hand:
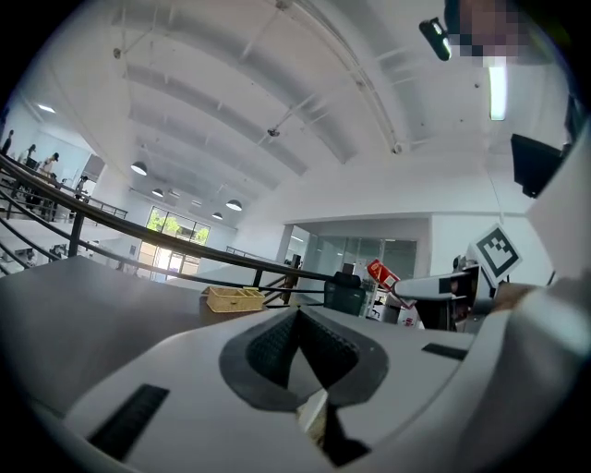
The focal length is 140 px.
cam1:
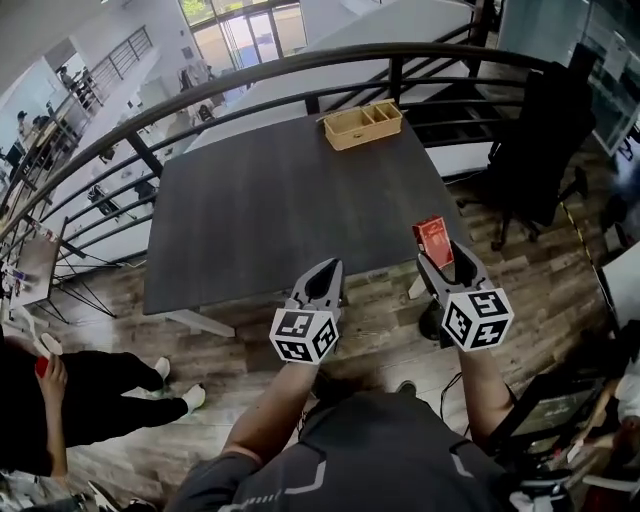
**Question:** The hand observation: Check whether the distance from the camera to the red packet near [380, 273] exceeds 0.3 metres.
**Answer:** no

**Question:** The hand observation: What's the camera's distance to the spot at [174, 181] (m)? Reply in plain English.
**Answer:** From the lens, the spot at [174, 181] is about 4.63 metres away.

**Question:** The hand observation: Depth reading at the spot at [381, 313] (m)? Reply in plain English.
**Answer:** The distance from the camera to the spot at [381, 313] is 3.84 metres.

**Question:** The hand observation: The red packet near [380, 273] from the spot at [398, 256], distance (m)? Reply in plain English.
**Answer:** The actual distance between the red packet near [380, 273] and the spot at [398, 256] is close to 4.15 metres.

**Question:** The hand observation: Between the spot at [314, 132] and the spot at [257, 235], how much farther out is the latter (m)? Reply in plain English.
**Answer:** The additional distance from the camera to the spot at [257, 235], beyond the spot at [314, 132], is 3.09 metres.

